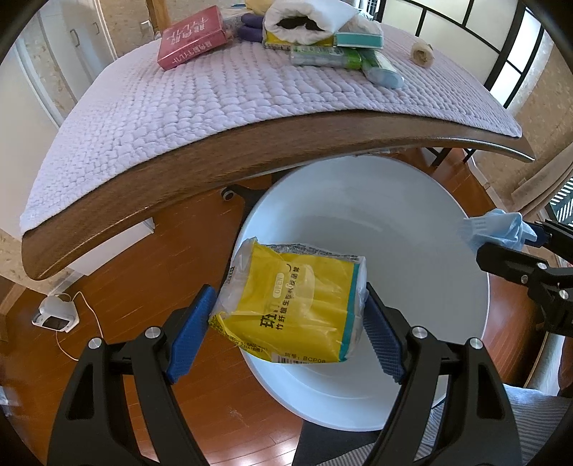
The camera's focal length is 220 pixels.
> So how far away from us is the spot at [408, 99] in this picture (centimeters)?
13.8 centimetres
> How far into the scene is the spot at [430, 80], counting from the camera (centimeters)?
16.5 centimetres
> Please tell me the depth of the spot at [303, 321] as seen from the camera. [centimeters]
8.6 centimetres
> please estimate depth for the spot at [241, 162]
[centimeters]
11.1 centimetres
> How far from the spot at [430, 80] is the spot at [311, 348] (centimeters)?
28.7 centimetres
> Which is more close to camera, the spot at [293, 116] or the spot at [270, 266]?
the spot at [270, 266]
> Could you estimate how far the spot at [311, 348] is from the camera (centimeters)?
8.2 centimetres
